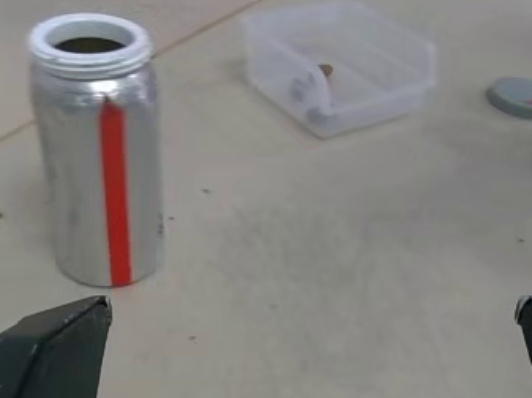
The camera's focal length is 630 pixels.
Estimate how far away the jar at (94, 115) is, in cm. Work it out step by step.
Real size ≈ 11.6 cm
Endpoints: (87, 12), (108, 286)
Size in pixels = sqrt((108 - 87)^2 + (286 - 12)^2) = 275 px
Distance from the camera = focal length * real size / size in pixels = 630 * 11.6 / 275 = 26.6 cm
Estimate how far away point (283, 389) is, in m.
0.258
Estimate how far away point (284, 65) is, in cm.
39.2
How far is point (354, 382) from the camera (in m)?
0.263
